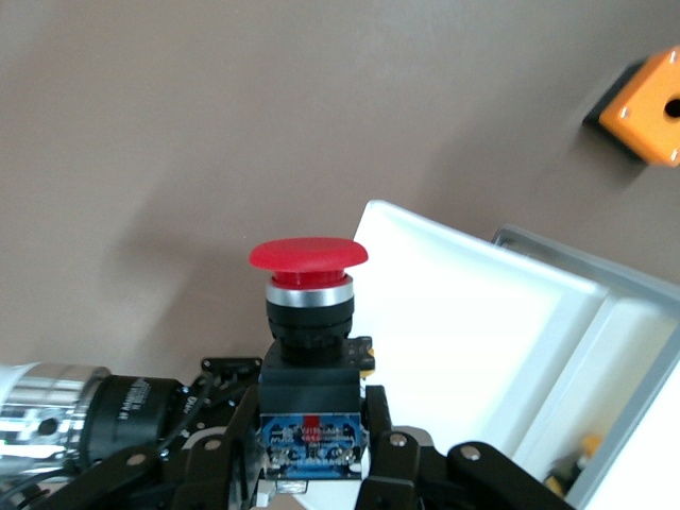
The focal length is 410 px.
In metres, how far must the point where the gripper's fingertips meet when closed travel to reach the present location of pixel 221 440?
0.05

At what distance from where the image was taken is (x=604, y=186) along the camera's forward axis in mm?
457

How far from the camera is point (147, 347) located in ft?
1.76

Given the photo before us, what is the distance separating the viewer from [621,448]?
298 mm

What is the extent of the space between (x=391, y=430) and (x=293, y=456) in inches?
1.44

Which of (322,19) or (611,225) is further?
(611,225)

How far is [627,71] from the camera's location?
1.382 feet

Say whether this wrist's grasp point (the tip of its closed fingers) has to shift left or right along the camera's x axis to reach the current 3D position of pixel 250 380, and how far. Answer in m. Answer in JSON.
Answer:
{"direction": "left", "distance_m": 0.053}

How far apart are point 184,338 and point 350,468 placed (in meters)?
0.44

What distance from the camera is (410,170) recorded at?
0.47 m

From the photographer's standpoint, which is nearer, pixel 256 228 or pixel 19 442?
pixel 19 442

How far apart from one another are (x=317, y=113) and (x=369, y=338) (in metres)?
0.35

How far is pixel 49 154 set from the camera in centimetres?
47.9

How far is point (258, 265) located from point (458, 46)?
39.9 cm

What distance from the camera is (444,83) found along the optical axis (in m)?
0.44

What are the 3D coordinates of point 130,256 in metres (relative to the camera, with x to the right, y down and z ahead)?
(-0.261, 0.000, 0.503)

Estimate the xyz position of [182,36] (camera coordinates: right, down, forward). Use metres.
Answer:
(-0.173, -0.238, 0.440)

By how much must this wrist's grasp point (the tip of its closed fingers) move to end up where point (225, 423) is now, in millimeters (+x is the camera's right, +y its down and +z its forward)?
(-66, 49, 104)

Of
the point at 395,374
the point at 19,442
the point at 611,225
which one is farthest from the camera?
the point at 611,225

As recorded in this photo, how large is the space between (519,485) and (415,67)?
0.43 meters

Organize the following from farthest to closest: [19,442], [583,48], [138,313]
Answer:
[138,313], [583,48], [19,442]

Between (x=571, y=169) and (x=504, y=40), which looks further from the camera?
(x=571, y=169)

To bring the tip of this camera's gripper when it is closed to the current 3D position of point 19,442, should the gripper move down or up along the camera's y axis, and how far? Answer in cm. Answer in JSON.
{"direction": "down", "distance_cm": 5.2}

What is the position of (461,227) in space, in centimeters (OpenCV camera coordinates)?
(13.9, -3.3, 47.8)

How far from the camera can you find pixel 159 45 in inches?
17.45

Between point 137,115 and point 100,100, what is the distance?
45mm

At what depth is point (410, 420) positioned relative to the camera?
13.87 inches
